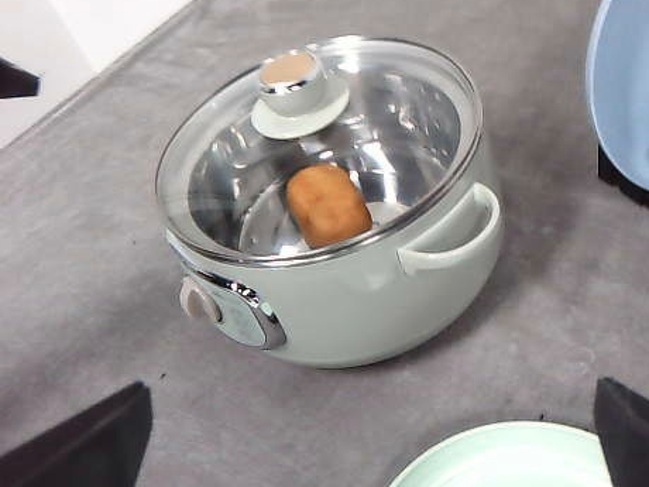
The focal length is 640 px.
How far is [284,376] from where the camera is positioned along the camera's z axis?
49.7cm

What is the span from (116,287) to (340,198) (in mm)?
269

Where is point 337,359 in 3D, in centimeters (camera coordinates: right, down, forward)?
(0.9, 8.1, 44.5)

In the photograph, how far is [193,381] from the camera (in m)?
0.518

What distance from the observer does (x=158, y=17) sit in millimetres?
1313

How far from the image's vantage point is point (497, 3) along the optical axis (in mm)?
775

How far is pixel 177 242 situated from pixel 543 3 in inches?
21.59

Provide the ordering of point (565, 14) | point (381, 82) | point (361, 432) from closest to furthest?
point (361, 432)
point (381, 82)
point (565, 14)

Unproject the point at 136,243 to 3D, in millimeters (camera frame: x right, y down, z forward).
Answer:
(-188, 0, 659)

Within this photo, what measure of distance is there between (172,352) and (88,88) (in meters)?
0.528

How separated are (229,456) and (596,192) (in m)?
0.362

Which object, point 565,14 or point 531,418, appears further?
point 565,14

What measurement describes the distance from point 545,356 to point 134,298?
0.370 metres

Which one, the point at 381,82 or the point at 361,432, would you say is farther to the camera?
the point at 381,82

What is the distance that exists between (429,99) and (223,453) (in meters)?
0.305

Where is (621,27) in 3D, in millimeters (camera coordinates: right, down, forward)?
(207, -150, 433)

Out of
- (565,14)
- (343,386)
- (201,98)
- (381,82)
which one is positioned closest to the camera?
(343,386)

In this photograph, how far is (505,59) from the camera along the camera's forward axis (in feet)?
2.270

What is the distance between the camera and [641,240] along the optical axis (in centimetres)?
48.1

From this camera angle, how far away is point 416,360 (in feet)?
1.540

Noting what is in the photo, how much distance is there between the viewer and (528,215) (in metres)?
0.532

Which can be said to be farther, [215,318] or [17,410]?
[17,410]

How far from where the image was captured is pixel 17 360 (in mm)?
593
